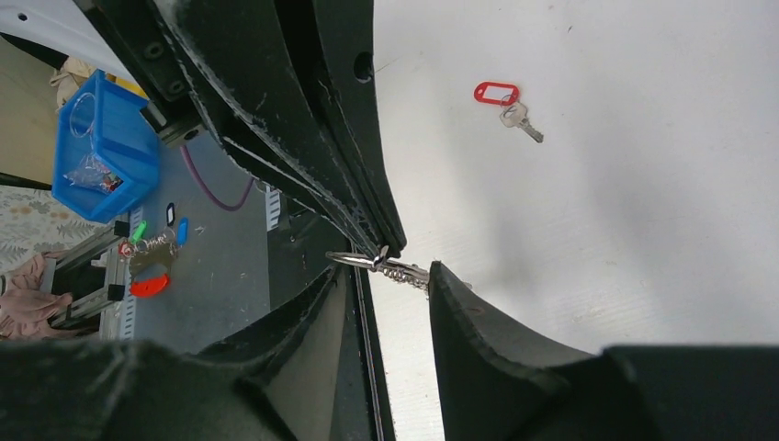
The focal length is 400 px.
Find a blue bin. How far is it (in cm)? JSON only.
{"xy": [96, 147], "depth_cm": 65.2}
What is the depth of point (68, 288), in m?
0.823
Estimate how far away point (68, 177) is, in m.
0.724
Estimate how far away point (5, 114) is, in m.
2.068
